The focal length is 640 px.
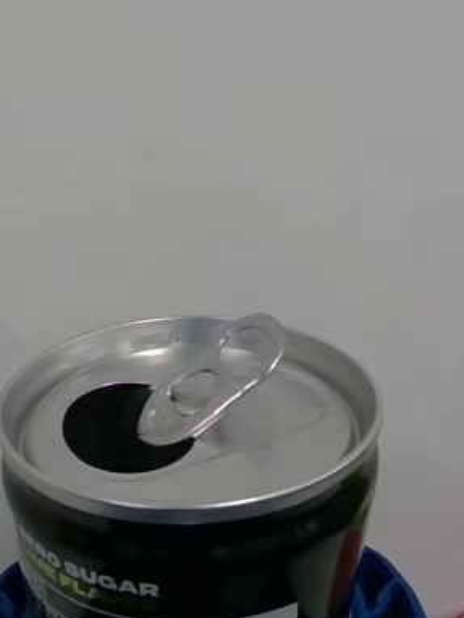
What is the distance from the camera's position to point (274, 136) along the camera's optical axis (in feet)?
0.563

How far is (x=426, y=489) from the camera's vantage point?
0.249m

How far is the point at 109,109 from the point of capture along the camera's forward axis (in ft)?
0.501

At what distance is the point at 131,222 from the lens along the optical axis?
16.4 centimetres

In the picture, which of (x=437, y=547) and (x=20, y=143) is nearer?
(x=20, y=143)

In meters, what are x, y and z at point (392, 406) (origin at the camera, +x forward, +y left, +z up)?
(0.225, -0.056, -0.035)

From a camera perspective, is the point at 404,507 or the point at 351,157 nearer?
the point at 351,157

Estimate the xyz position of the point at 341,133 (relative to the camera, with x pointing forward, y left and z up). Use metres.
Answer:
(0.179, -0.030, 0.048)

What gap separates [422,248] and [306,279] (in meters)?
0.041

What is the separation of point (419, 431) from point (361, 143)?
11.0 cm

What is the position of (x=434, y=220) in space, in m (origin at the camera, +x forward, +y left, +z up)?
(0.202, -0.063, 0.027)

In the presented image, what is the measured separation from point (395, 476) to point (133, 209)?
14.5 cm

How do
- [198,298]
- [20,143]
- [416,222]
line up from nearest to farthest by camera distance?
[20,143], [198,298], [416,222]

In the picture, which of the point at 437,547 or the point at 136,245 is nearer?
the point at 136,245

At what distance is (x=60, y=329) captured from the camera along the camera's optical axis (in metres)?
0.167

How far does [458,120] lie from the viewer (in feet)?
0.631

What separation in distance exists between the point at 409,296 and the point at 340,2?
0.298 ft

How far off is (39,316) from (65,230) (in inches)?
0.93

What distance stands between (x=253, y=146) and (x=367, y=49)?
4.0cm

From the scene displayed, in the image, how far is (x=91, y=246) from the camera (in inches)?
6.39

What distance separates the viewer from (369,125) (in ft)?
0.595

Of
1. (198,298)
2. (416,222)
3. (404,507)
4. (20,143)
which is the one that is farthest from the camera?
(404,507)

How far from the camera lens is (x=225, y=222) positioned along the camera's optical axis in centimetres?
17.5
